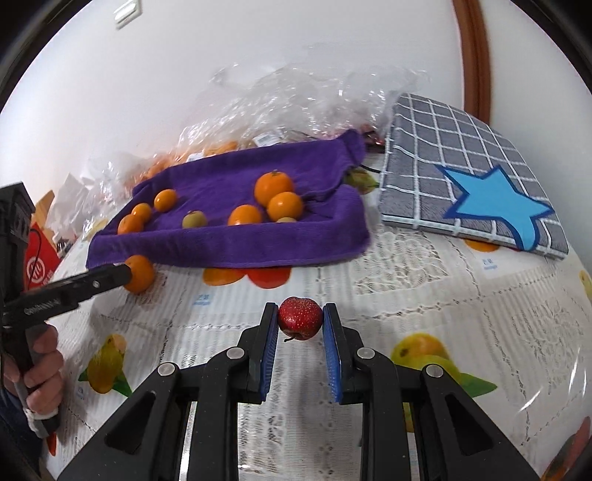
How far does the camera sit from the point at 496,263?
5.66 inches

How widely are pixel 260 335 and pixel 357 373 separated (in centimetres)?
4.2

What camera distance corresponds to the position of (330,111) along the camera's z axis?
12.86 inches

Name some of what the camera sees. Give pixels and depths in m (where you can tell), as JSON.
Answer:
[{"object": "red box", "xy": [39, 255]}, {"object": "small red speckled fruit", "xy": [300, 323], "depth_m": 0.106}, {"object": "blue star", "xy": [477, 185], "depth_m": 0.196}, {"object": "loose orange", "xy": [140, 273], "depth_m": 0.179}, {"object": "towel", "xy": [229, 241], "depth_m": 0.179}]

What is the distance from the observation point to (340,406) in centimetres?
10.1

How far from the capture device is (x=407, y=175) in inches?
9.11

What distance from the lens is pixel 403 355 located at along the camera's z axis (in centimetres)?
11.8

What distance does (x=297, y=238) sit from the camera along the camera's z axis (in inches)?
6.57

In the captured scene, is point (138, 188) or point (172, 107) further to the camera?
point (172, 107)

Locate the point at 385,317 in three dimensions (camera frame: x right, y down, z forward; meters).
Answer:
(0.056, 0.043, 0.138)

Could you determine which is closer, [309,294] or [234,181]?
[309,294]

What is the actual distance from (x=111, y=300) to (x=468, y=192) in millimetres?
412

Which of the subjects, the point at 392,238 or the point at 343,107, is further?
the point at 343,107

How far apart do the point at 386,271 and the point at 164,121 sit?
0.596 m

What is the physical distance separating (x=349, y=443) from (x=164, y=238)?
219mm

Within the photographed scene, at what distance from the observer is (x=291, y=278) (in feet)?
0.582

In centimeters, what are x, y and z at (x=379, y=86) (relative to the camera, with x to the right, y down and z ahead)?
(11.4, -24.0, 25.2)

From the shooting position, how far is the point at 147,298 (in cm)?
18.3
